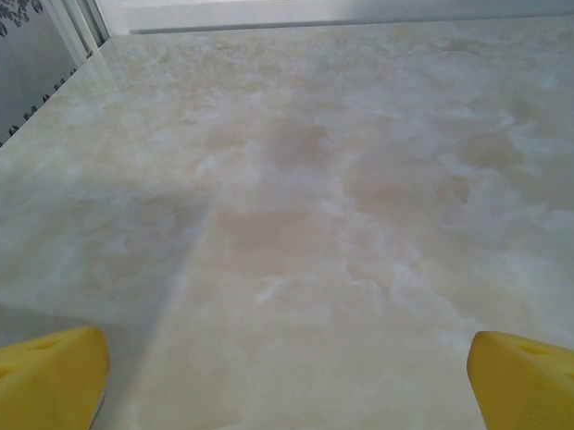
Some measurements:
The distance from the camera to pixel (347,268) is 0.179 meters.
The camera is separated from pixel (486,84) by 0.274 meters.
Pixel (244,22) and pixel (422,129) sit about 0.272 meters from each other.
